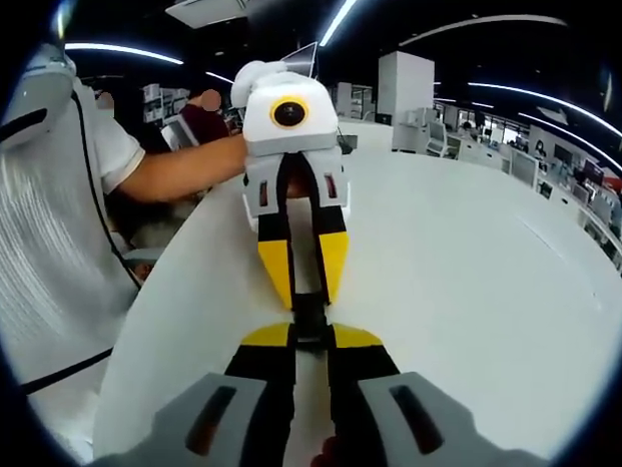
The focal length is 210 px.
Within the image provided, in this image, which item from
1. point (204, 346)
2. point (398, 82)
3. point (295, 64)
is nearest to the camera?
point (204, 346)

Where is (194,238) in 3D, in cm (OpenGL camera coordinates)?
(-13.7, -0.5, -22.4)

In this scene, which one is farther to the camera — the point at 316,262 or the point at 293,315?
the point at 316,262

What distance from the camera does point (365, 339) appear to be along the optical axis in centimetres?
9.1

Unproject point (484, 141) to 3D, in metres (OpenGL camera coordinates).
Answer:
(3.147, 1.683, -2.616)

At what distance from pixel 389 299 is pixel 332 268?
0.174 feet

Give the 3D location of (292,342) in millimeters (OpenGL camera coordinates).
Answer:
(-9, -54, -95)

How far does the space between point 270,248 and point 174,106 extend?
19.163 feet

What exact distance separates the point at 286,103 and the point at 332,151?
5.9 centimetres

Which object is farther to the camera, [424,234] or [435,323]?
[424,234]

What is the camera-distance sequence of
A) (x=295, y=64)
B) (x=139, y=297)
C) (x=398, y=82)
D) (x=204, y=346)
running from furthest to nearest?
(x=398, y=82), (x=295, y=64), (x=139, y=297), (x=204, y=346)

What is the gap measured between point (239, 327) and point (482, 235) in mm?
304

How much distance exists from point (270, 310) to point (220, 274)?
0.06 metres

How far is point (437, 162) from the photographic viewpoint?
561 mm

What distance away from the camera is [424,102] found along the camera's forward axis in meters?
3.49

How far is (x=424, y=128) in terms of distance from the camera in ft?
10.26

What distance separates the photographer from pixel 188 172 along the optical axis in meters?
0.28

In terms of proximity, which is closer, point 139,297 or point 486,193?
point 139,297

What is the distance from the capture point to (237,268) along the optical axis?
18.3cm

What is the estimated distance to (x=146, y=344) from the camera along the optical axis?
10.7cm

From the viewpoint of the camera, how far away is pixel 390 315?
138mm

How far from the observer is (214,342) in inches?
4.71

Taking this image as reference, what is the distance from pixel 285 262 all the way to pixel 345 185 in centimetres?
7.7
